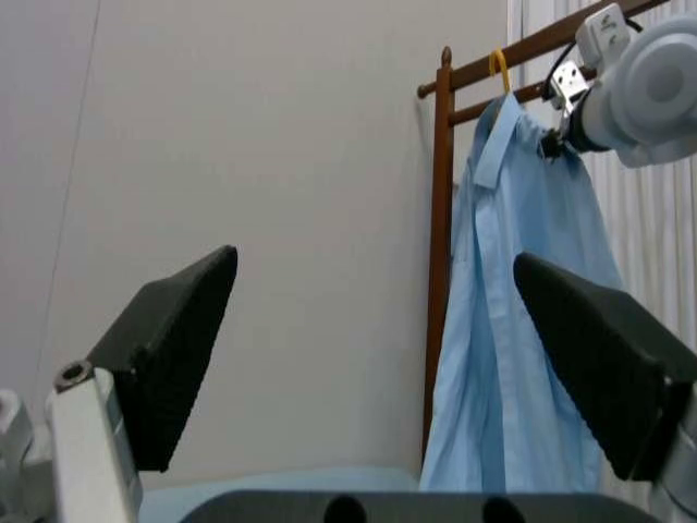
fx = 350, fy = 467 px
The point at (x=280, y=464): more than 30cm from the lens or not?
Yes.
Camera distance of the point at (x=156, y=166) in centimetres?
Approximately 49.7cm.
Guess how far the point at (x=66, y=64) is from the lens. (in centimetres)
Approximately 43.9cm.
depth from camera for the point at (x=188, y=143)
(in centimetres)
Approximately 52.5cm.
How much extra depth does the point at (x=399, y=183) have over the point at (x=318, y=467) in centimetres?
Approximately 16.9cm.
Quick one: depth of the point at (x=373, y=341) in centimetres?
Approximately 71.7cm.
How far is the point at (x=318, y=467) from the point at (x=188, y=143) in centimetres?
Approximately 46.1cm.
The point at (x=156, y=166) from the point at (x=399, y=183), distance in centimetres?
Approximately 49.3cm.
